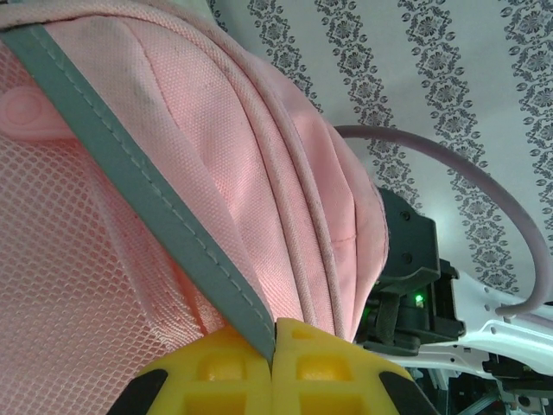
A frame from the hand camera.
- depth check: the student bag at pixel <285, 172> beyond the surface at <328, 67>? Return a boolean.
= false
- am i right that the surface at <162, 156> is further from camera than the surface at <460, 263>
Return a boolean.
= false
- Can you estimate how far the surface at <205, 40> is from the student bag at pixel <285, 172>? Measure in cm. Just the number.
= 5.1
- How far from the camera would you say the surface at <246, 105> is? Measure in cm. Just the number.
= 11.5
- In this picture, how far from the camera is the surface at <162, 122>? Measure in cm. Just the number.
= 9.1
